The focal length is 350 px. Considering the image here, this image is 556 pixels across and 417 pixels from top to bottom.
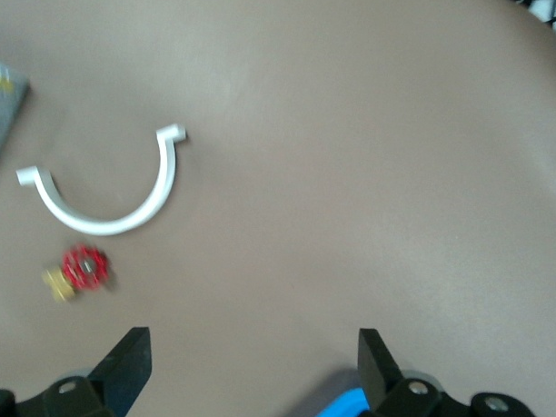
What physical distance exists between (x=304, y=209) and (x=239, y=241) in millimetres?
85

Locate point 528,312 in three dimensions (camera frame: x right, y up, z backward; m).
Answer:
(0.286, -0.119, -0.399)

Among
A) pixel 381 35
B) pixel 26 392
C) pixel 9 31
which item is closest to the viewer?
pixel 381 35

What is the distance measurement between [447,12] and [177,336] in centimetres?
48.0

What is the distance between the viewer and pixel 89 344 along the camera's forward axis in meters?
0.43

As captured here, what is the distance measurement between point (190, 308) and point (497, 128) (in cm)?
40.6

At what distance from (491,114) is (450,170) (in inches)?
2.87

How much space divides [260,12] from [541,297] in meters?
0.45

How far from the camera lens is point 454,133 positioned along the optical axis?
38.8cm

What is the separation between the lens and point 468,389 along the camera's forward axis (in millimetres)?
410

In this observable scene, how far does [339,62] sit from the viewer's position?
0.39 meters

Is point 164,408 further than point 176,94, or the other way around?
point 164,408

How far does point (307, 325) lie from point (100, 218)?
280 mm

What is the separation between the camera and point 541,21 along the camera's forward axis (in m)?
0.37

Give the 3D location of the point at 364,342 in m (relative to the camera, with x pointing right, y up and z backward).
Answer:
(0.034, -0.052, -0.137)

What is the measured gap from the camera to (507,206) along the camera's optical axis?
391 mm

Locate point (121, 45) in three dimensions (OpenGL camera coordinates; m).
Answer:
(-0.180, 0.187, -0.403)

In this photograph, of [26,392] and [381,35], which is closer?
[381,35]

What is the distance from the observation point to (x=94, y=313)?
431mm

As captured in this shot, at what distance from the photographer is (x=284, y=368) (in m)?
0.42

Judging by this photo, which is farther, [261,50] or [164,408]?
[164,408]

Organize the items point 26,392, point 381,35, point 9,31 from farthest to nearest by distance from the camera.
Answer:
point 26,392 → point 9,31 → point 381,35

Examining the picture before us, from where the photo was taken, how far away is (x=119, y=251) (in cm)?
42.2
